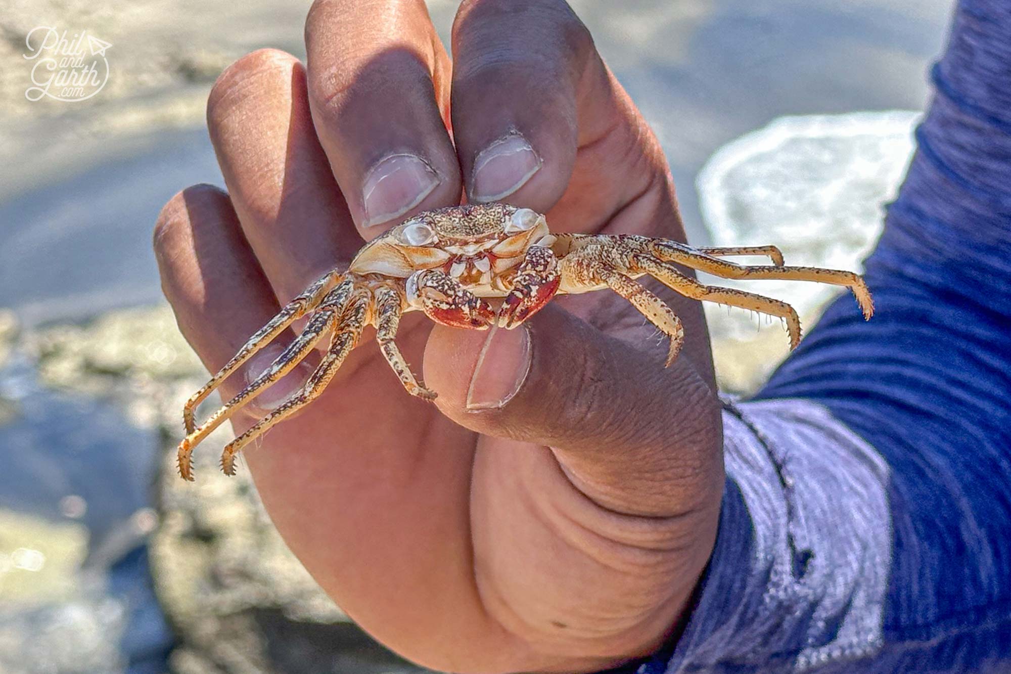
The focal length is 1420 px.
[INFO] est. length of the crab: 0.099 m
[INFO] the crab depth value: 0.210 m
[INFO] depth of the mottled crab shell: 0.206 m
